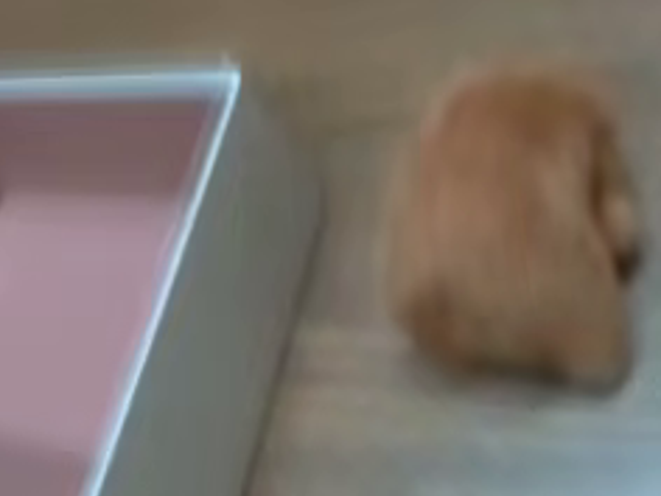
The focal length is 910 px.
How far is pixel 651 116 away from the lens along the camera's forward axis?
0.36m

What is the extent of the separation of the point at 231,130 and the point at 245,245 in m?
0.04

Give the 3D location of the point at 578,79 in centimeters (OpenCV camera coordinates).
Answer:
(10.4, -7.0, 38.6)

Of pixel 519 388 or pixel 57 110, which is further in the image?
pixel 57 110

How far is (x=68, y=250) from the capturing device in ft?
1.40

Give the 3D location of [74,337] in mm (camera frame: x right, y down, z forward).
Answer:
(-115, 40, 404)

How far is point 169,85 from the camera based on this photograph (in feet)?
1.11

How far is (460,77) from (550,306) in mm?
150

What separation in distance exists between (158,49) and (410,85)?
149 millimetres

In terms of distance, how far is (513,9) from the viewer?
41.7 cm

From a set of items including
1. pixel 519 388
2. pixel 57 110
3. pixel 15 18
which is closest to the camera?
pixel 519 388

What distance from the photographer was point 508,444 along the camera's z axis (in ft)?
1.05

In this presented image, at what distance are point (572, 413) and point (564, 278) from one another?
5.8 centimetres

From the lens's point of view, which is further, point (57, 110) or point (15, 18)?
point (15, 18)

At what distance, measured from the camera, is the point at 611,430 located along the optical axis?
0.31 meters

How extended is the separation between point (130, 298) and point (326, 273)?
0.09 m

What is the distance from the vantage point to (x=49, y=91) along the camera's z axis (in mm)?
355

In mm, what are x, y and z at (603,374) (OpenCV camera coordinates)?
(95, 44, 317)

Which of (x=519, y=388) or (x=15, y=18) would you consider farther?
(x=15, y=18)

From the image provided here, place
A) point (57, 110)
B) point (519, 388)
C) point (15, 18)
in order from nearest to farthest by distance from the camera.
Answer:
point (519, 388), point (57, 110), point (15, 18)

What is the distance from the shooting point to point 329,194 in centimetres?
40.0

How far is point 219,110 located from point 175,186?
2.72 inches

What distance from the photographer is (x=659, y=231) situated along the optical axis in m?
0.34
